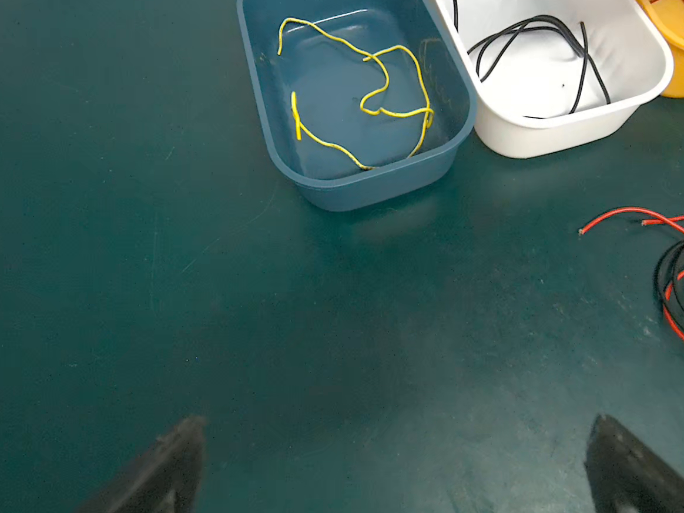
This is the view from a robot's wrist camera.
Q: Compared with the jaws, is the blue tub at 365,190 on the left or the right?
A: Left, no doubt.
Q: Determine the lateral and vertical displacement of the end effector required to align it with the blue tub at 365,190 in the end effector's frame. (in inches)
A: Shift 0.6 inches to the left and 1.2 inches down.
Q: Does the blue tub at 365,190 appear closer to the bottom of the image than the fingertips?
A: No.
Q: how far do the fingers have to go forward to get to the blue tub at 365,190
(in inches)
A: Roughly 8.6 inches ahead of the tips.
